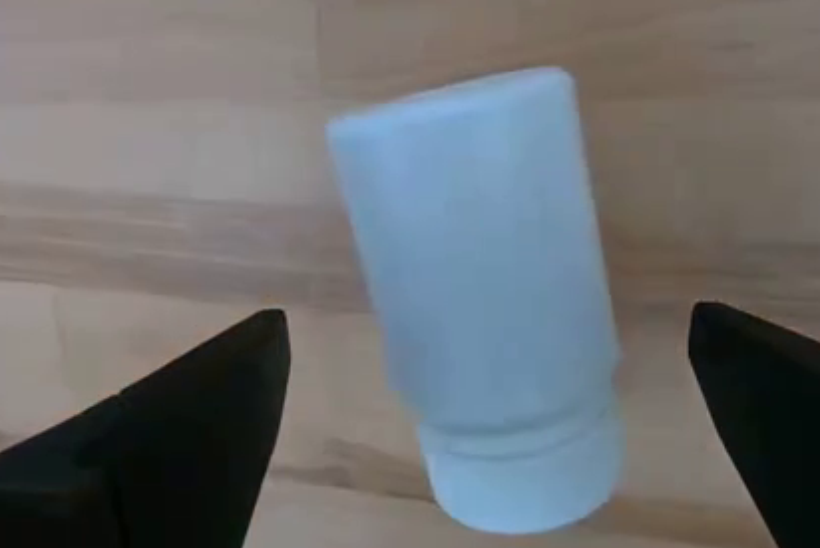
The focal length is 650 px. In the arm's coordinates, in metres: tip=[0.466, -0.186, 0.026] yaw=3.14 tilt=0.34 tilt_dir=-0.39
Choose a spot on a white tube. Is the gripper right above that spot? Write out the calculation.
White tube: at (478, 279)
Spot straight below the gripper: (484, 326)
Offset right in the picture ≈ 0.000 m
Offset up in the picture ≈ 0.010 m
Picture right, in the arm's axes = (cos(yaw), sin(yaw)) = (cos(3.14), sin(3.14)) = (-1.000, 0.002)
Picture up, in the arm's axes = (-sin(yaw), cos(yaw)) = (-0.002, -1.000)
Move = offset right × picture right + offset up × picture up = 0.000 × (-1.000, 0.002) + 0.010 × (-0.002, -1.000) = (0.000, -0.010) m
Goal = tip + move = (0.466, -0.186) + (0.000, -0.010) = (0.466, -0.196) m
Length of the move = √(0.000² + (-0.010)²) = 0.010 m
Lined up (within 0.02 m)? 0.010 < 0.02, so yes
